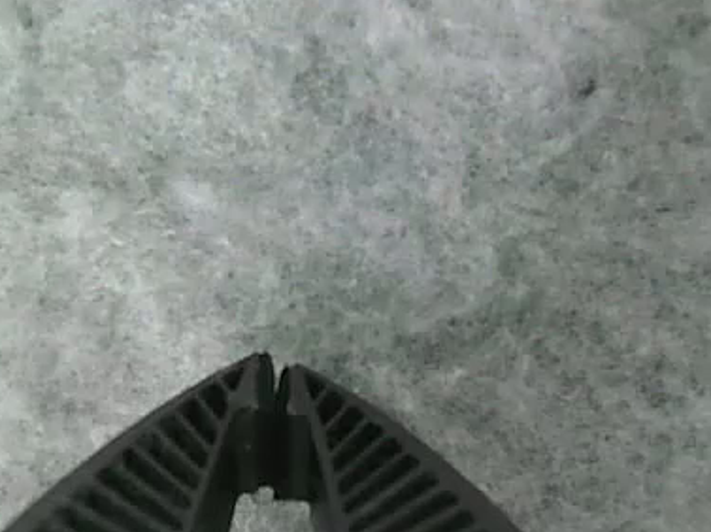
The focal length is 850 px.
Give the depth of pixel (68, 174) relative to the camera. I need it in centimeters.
It's 13.6 cm away.
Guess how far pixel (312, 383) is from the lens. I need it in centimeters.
Maybe 12.1 cm.
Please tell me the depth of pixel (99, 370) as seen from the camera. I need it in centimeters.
Roughly 13.4 cm.
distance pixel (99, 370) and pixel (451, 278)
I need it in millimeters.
Approximately 58 mm.
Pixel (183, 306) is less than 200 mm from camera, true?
yes
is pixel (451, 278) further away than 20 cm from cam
no
